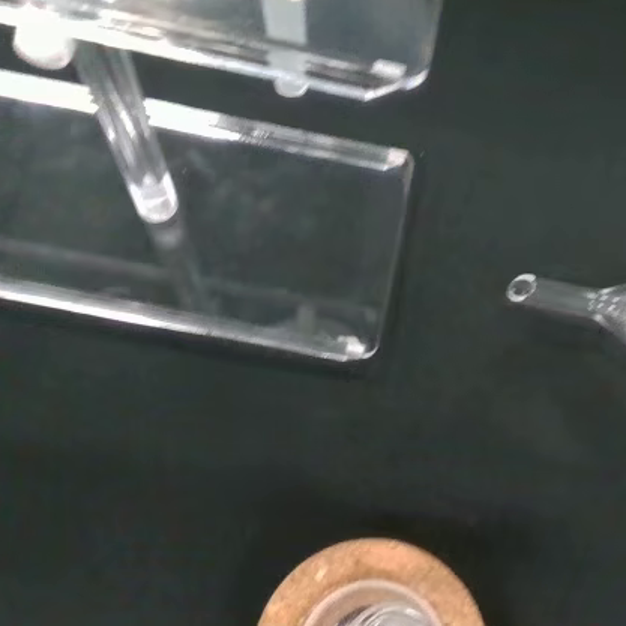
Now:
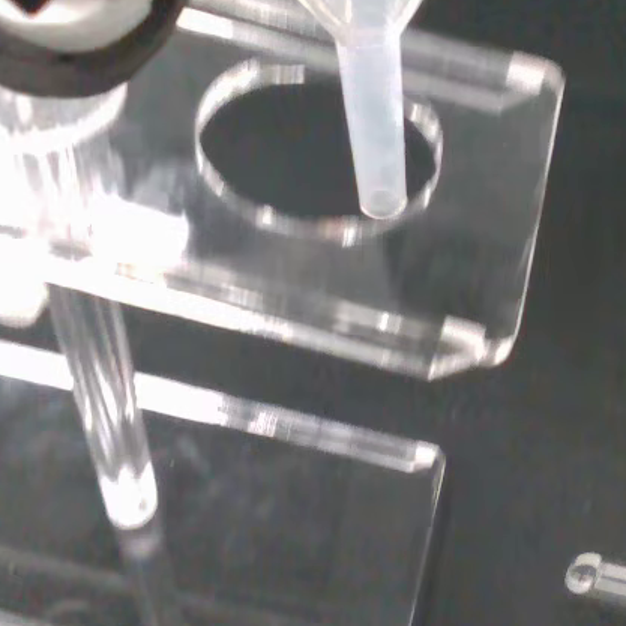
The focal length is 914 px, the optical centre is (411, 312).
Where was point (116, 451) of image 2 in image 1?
[138, 162]
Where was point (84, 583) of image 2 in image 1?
[128, 267]
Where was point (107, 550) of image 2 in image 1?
[142, 242]
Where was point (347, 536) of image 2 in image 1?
[334, 226]
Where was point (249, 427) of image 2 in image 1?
[246, 139]
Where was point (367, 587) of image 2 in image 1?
[352, 265]
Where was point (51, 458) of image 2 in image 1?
[84, 169]
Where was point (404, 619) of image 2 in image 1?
[382, 287]
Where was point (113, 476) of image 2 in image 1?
[138, 182]
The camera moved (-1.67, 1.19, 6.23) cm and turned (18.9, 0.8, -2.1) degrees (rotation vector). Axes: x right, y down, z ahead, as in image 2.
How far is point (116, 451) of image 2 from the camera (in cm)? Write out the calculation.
In image 1: (138, 162)
Lens distortion: small
With the camera's turn undone = (138, 162) rotated by (-18.9, -0.8, 2.1) degrees = (124, 456)
Parallax in x = 124 - 116 = 8 px, too small to triangulate
Depth ~ 28.3 cm
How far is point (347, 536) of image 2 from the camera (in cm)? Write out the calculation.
In image 1: (334, 226)
Lens distortion: small
With the camera's turn undone = (334, 226) rotated by (-18.9, -0.8, 2.1) degrees = (317, 529)
Parallax in x = 317 - 347 = -30 px
Pixels from centre = 317 - 411 = -94 px
Depth = (focal length * move right - pixels from centre * move ahead) / parallax = (914 * (-1.67) - (-94) * 6.23) / (-30) = (-1526.38 - (-585.62)) / (-30) = -940.76 / (-30) = 31.4 cm
